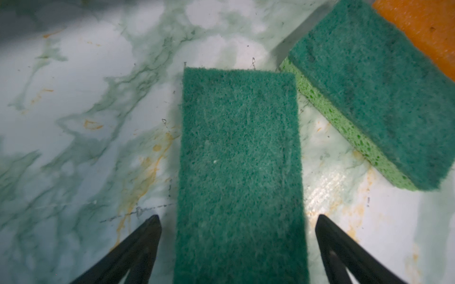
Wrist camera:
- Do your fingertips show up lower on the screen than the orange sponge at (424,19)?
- Yes.
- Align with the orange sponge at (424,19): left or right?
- Right.
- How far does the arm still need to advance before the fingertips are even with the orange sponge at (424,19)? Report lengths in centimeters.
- About 6.8 centimeters.
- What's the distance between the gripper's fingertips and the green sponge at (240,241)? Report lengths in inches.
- About 0.4 inches.
